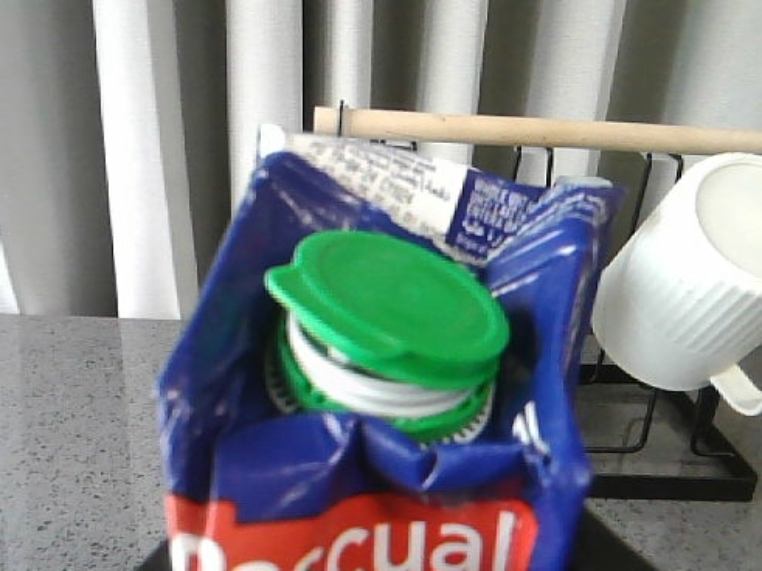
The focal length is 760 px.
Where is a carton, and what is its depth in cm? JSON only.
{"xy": [379, 511], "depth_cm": 7.9}
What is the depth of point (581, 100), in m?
0.50
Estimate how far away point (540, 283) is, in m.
0.09
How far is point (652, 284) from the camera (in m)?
0.34
